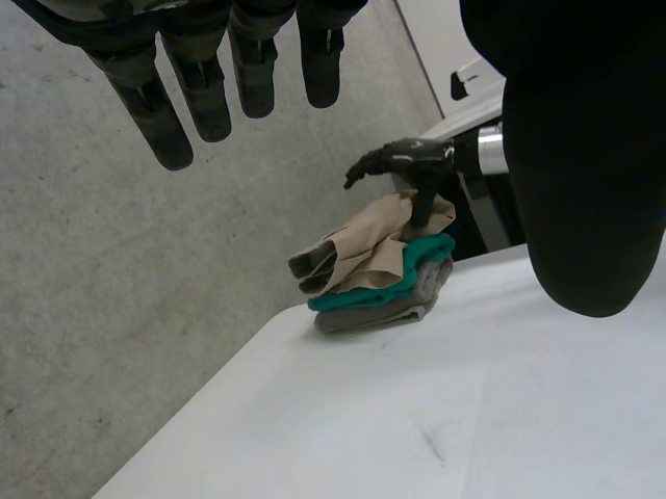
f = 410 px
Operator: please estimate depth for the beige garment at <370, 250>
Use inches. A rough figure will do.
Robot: Around 22 inches.
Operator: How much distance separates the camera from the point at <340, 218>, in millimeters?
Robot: The point at <340, 218> sits about 1320 millimeters away.
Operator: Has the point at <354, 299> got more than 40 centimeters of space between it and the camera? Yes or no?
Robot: Yes
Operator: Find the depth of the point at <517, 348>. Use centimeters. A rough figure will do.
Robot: Somewhere near 43 centimeters.
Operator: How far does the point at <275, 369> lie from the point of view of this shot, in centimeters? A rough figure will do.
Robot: The point at <275, 369> sits about 67 centimeters away.
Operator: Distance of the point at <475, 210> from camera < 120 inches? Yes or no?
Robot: Yes
